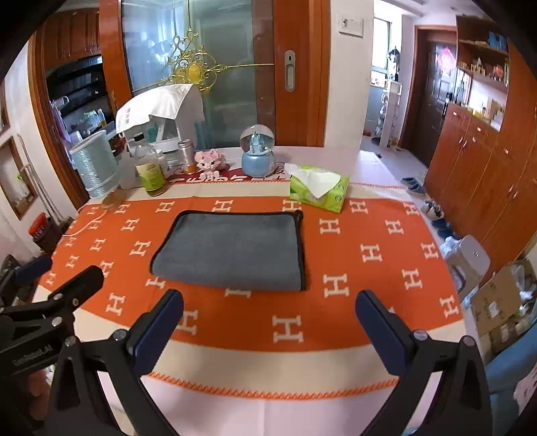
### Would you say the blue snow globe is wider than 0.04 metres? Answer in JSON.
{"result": true}

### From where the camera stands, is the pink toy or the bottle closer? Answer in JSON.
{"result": "bottle"}

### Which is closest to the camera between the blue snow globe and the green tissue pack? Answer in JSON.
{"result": "green tissue pack"}

